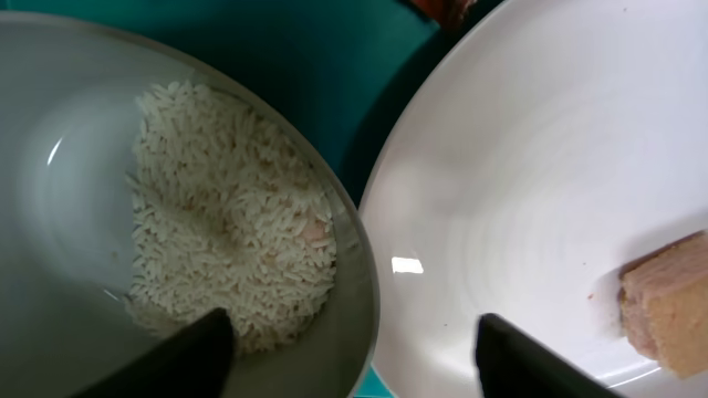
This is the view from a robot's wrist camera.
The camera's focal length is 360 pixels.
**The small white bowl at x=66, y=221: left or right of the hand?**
left

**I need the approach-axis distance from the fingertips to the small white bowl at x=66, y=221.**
29 mm

